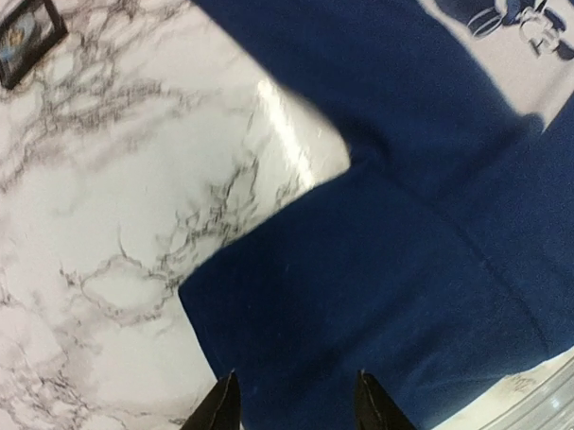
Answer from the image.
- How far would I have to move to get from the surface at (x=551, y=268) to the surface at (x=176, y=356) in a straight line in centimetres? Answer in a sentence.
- The Euclidean distance from the surface at (x=551, y=268) to the surface at (x=176, y=356) measures 24.8 centimeters.
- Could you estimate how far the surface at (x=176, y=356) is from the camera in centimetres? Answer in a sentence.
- Looking through the camera, the surface at (x=176, y=356) is about 16.7 centimeters away.
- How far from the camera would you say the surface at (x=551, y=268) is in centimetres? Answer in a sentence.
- The surface at (x=551, y=268) sits 16.2 centimeters from the camera.
